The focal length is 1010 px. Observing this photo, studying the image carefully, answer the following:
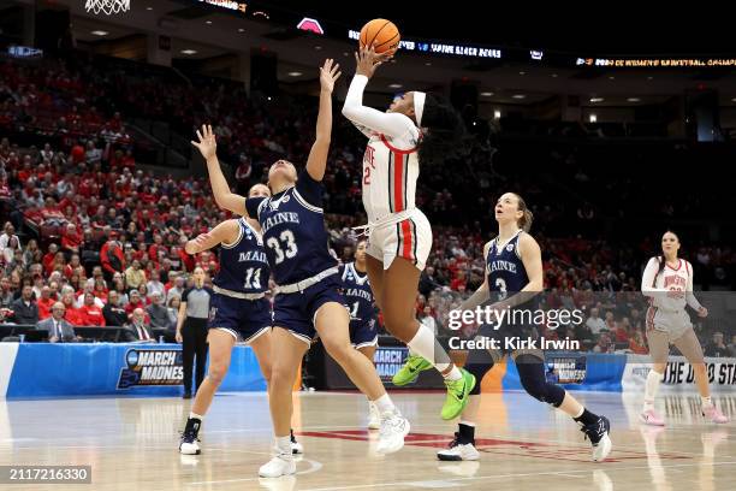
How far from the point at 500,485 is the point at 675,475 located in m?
1.49

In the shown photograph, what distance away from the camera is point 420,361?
26.7 feet

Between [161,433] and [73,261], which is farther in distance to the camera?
[73,261]

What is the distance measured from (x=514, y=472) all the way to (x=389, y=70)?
36.5 m

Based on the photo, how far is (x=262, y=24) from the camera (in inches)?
1446

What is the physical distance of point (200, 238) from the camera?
853cm

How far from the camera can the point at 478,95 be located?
44.9 meters

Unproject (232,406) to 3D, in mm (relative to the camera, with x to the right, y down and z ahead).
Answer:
(-2064, 2449, 15391)

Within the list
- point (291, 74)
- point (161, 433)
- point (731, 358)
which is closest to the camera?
point (161, 433)

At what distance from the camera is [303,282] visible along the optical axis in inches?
279

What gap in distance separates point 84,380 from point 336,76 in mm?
11687

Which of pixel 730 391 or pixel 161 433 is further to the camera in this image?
pixel 730 391

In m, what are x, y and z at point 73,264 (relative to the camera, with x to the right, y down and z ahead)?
(-5.82, 0.37, 19.98)

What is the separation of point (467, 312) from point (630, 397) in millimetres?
4305

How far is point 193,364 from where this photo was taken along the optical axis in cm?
1733

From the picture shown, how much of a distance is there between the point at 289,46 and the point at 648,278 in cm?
2785

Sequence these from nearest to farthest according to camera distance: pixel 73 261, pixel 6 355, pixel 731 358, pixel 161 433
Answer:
pixel 161 433 → pixel 6 355 → pixel 73 261 → pixel 731 358

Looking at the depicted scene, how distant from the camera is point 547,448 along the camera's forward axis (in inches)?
381

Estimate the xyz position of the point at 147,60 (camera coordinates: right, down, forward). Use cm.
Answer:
(-796, -666, 3641)

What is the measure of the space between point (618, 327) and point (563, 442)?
1720 centimetres

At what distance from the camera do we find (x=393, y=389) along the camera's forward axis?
21828mm

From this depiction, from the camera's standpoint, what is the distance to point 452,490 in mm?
6609

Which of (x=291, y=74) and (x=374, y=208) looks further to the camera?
(x=291, y=74)
